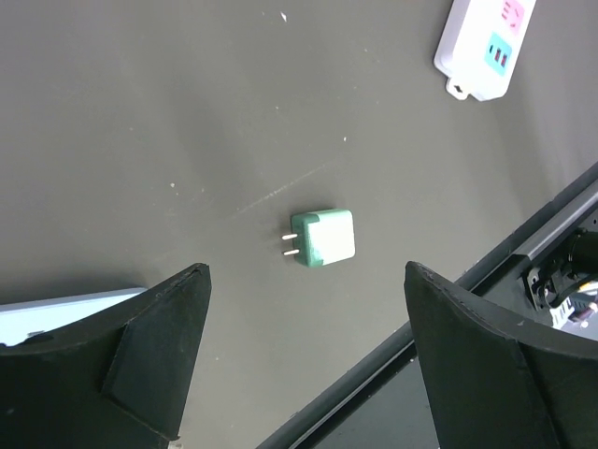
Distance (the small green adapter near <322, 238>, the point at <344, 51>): 16.0 centimeters.
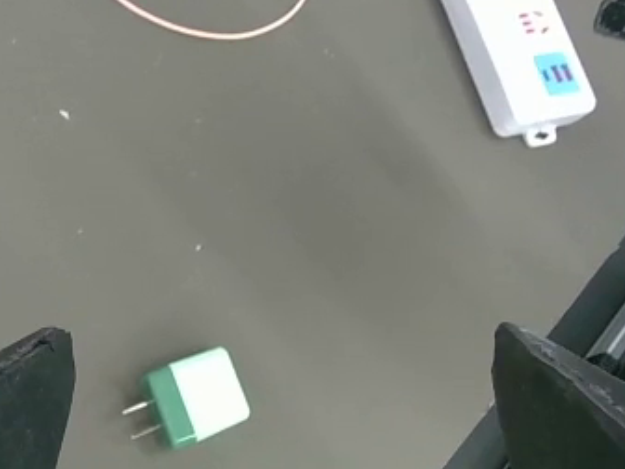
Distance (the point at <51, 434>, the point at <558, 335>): 43.7 centimeters.
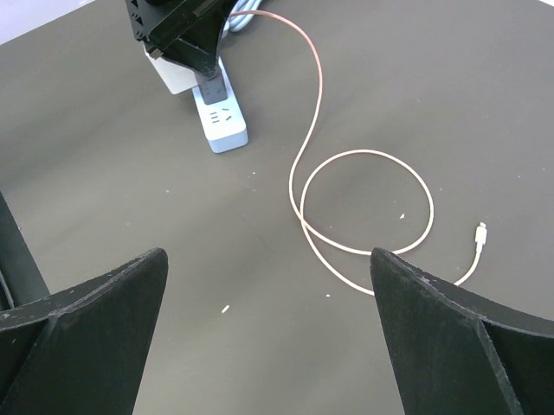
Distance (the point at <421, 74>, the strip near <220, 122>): 25.4 centimeters.
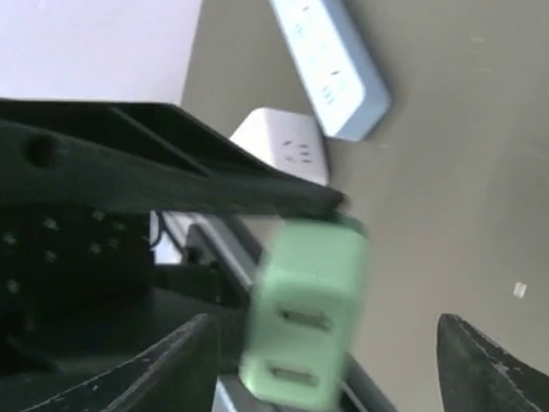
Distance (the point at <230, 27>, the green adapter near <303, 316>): 52.4 centimeters.
